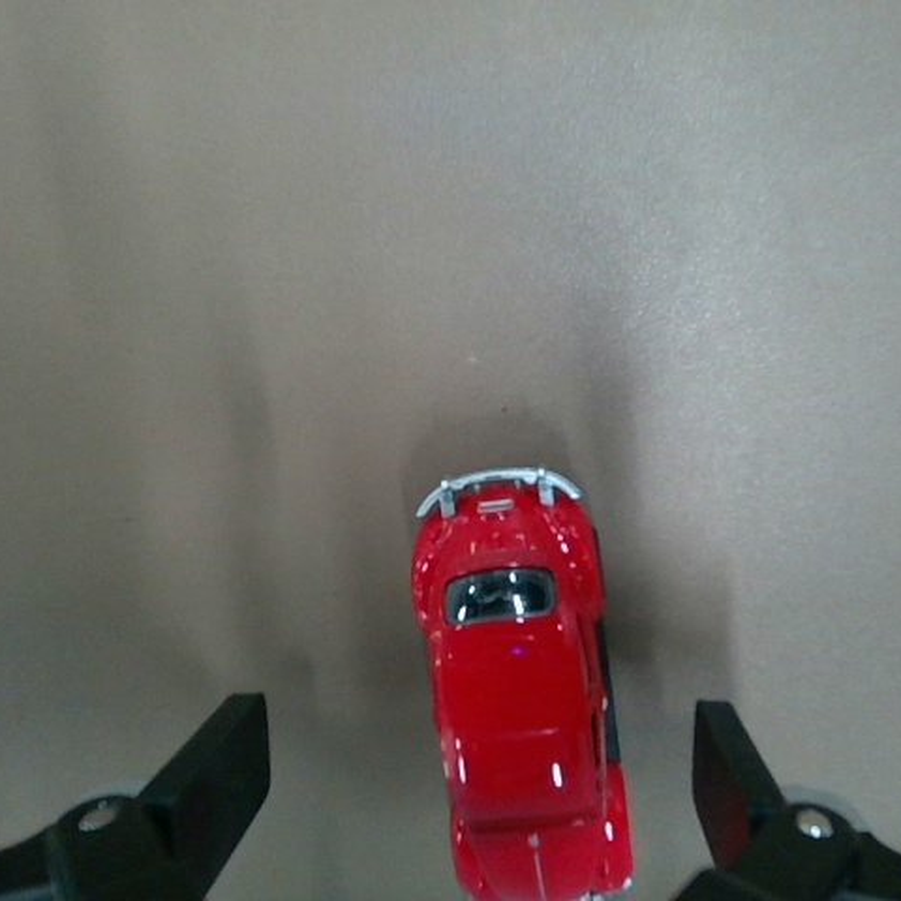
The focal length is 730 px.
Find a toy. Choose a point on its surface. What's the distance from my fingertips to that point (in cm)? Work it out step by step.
Where the fingertips would meet: pixel (488, 718), depth ≈ 16.4 cm
Toy: pixel (507, 571), depth ≈ 14.6 cm
Forward = object depth − fingertip depth = 14.6 − 16.4 = -1.8 cm
Right of the fingertips ≈ 0.5 cm
Down from the fingertips ≈ -3.6 cm
Distance = √(forward² + right² + down²) = √((-1.8)² + 0.5² + (-3.6)²) = 4.1 cm
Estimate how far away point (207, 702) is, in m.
0.193
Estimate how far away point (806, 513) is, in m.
0.181
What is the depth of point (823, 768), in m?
0.190
